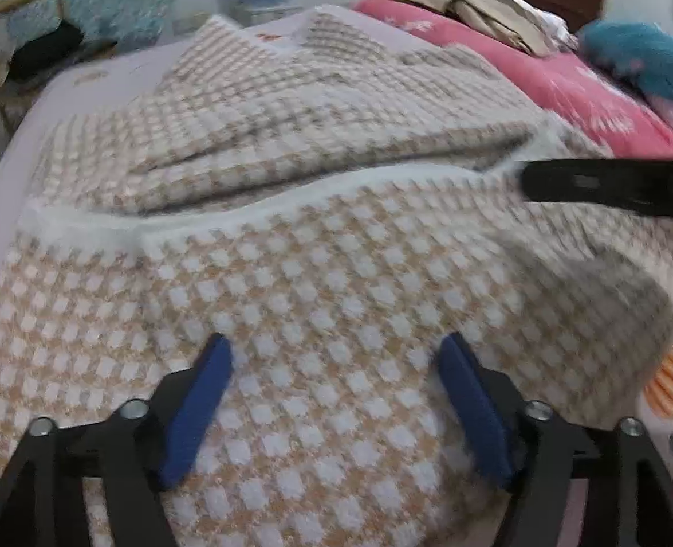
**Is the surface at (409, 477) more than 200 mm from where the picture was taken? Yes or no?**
No

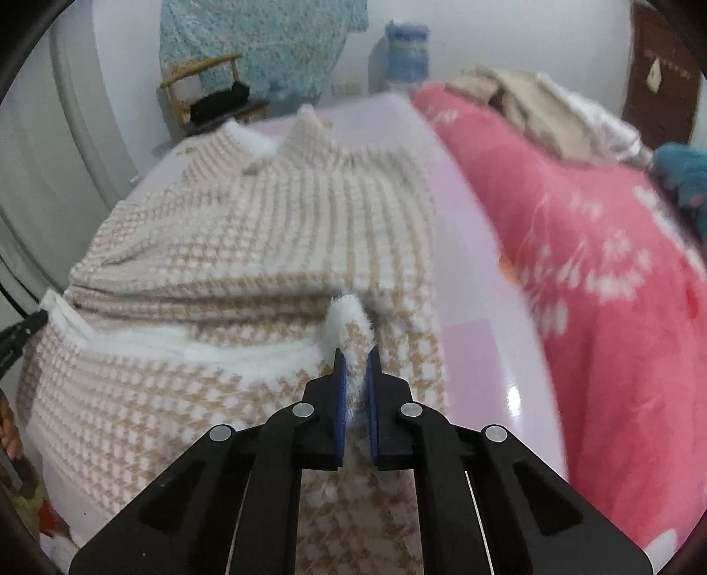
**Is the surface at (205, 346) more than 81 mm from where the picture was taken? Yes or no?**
Yes

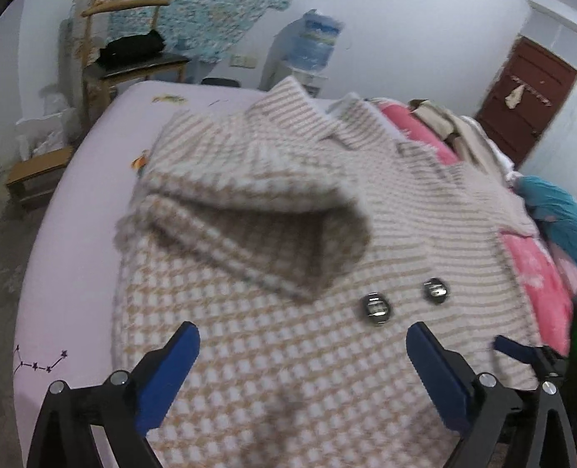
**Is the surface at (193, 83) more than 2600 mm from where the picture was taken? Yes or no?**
No

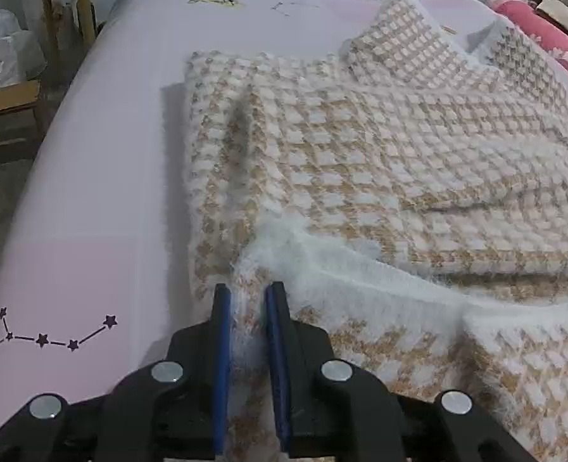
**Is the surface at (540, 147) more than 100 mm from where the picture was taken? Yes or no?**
Yes

